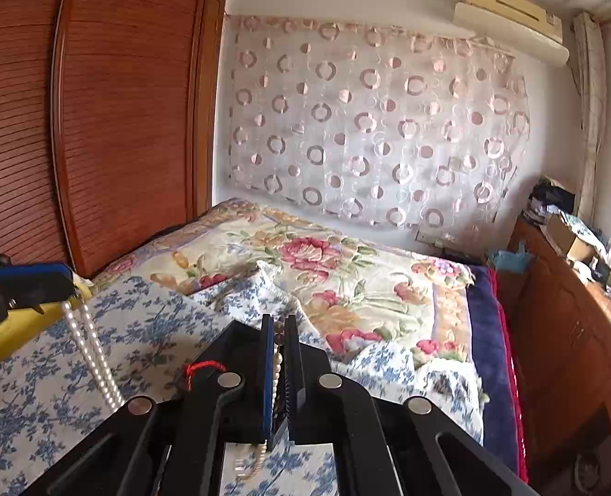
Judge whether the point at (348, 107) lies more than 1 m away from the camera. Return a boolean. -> True
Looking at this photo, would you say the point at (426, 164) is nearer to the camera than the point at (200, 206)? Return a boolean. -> False
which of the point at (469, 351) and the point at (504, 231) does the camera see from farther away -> The point at (504, 231).
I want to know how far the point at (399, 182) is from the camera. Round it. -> Looks like 1.9 m.
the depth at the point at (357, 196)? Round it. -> Roughly 2.1 m.
